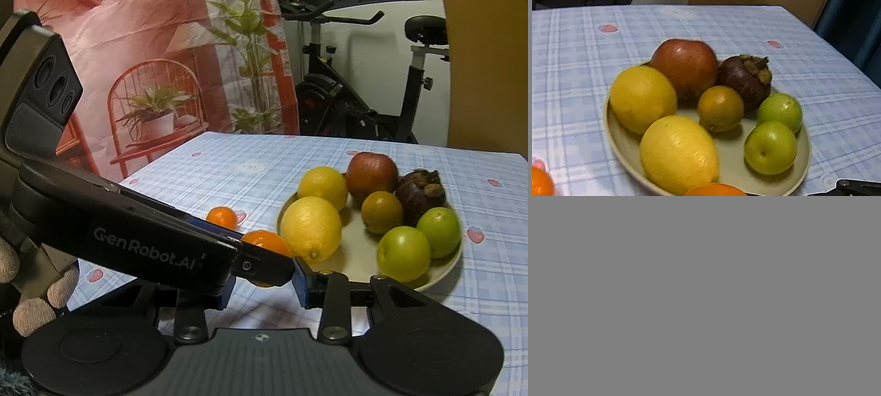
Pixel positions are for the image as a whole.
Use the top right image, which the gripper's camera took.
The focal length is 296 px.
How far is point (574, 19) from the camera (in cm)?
37.9
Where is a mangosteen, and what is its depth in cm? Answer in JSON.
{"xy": [746, 80], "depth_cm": 28.3}
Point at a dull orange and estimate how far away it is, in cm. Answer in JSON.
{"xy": [721, 108], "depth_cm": 25.8}
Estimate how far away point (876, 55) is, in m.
0.554
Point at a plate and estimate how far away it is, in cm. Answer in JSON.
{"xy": [794, 183], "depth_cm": 24.1}
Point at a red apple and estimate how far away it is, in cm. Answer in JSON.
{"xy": [685, 68], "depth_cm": 26.3}
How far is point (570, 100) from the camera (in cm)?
26.8
